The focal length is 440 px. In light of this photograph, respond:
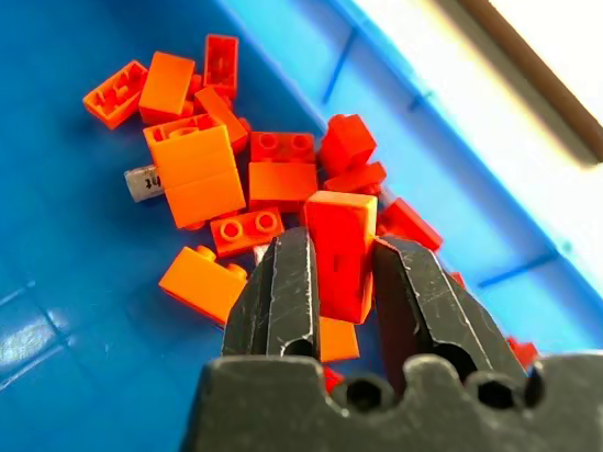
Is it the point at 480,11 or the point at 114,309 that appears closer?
the point at 114,309

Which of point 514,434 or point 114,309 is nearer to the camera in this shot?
point 514,434

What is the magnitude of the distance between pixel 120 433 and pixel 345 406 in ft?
0.457

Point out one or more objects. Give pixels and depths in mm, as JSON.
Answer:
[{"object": "small orange block", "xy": [341, 253], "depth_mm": 109}]

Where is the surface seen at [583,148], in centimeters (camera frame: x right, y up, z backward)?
(16.1, 4.4, -24.1)

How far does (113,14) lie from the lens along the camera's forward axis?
22.7cm

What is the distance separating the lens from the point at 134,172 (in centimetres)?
18.8

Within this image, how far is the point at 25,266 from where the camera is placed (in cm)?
17.6

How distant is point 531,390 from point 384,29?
228mm

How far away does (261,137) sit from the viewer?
201 millimetres

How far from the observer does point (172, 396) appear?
0.168m

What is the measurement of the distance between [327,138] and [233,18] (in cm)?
9.6

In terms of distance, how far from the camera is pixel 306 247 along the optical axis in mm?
93

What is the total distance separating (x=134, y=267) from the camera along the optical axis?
183 mm

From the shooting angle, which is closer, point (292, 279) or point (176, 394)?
point (292, 279)

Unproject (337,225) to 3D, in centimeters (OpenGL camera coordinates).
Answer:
(0.9, 0.0, -10.7)

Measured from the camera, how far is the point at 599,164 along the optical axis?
0.238 metres
